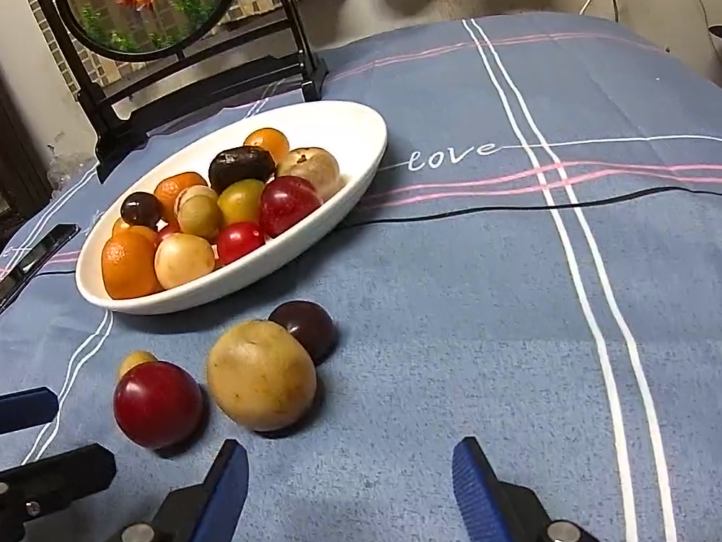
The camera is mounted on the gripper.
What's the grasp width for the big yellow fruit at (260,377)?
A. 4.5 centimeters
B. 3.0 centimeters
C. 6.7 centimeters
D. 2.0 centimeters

A

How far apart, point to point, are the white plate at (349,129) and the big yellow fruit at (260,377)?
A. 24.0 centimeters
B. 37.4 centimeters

A

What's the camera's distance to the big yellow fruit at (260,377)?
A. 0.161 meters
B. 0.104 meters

A

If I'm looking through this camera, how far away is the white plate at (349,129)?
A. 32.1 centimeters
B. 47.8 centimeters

A

